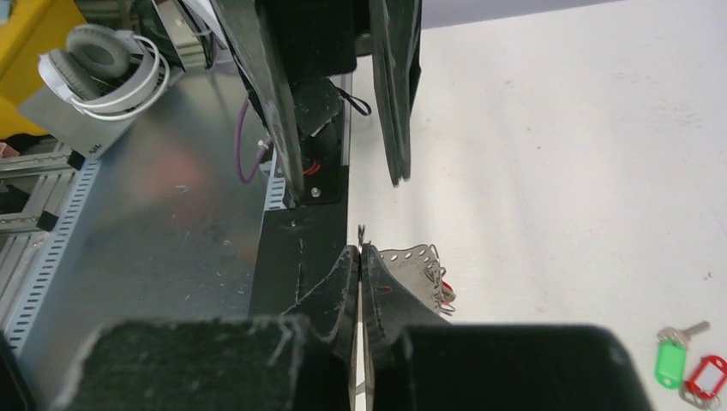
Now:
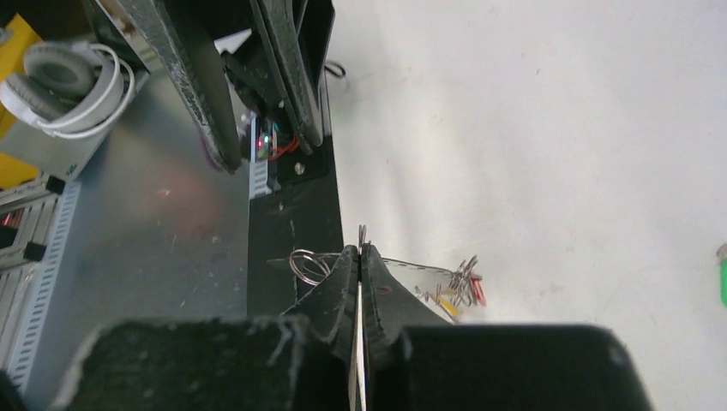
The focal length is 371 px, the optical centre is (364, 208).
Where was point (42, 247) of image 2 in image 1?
[54, 218]
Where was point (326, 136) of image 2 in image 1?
[343, 166]
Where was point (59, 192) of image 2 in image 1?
[78, 167]
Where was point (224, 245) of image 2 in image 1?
[234, 249]
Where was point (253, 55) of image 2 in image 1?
[300, 90]
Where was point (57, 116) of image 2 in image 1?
[90, 97]
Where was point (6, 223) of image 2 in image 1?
[18, 186]
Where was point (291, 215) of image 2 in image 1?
[302, 234]
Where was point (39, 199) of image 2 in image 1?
[56, 171]
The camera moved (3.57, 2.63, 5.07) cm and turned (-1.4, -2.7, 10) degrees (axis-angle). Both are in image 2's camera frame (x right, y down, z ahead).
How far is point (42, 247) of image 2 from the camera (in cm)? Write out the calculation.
In image 1: (54, 218)
Lens distortion: small
With the camera's turn undone = (54, 218) rotated by (1.4, 2.7, -10) degrees = (88, 259)
Disparity in x = 88 - 42 = 46 px
Pixels from centre = 88 - 364 = -276 px
Depth = (focal length * move right - pixels from centre * move ahead) / disparity = (371 * 3.57 - (-276) * 5.07) / 46 = (1324.47 - (-1399.32)) / 46 = 2723.79 / 46 = 59.2 cm
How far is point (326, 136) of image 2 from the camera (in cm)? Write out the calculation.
In image 1: (343, 166)
Lens distortion: small
With the camera's turn undone = (343, 166) rotated by (1.4, 2.7, -10) degrees = (353, 160)
Disparity in x = 353 - 326 = 27 px
Pixels from centre = 353 - 364 = -11 px
Depth = (focal length * move right - pixels from centre * move ahead) / disparity = (371 * 3.57 - (-11) * 5.07) / 27 = (1324.47 - (-55.77)) / 27 = 1380.24 / 27 = 51.1 cm
